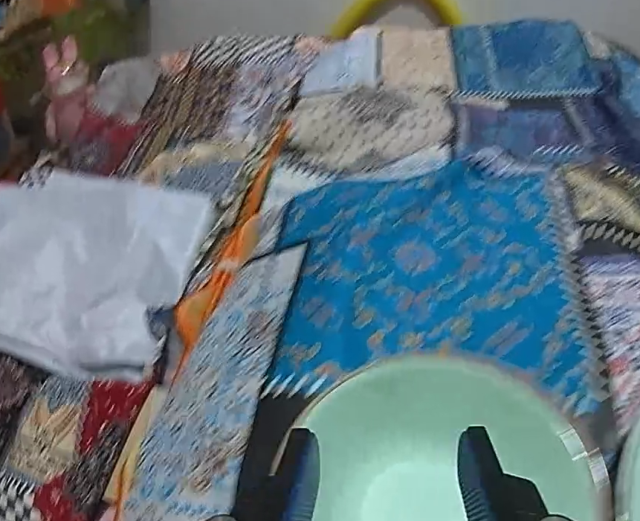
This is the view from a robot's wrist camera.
What is the depth value of the spot at (637, 499)? Tell me briefly. -> The spot at (637, 499) lies at roughly 16.1 cm from the camera.
What is the depth value of the spot at (232, 180)? Tell me briefly. -> The spot at (232, 180) lies at roughly 63.1 cm from the camera.
What is the depth value of the spot at (323, 366)? Tell me briefly. -> The spot at (323, 366) lies at roughly 25.8 cm from the camera.
What is the depth value of the spot at (600, 22)? Tell me briefly. -> The spot at (600, 22) lies at roughly 120.7 cm from the camera.
What is the depth value of the spot at (339, 218)? Tell me briefly. -> The spot at (339, 218) lies at roughly 35.5 cm from the camera.
What is the depth value of the spot at (300, 11)? Tell me briefly. -> The spot at (300, 11) lies at roughly 138.3 cm from the camera.
From the camera, how far is the spot at (311, 180)? Tell me briefly. -> The estimated depth of the spot at (311, 180) from the camera is 54.2 cm.
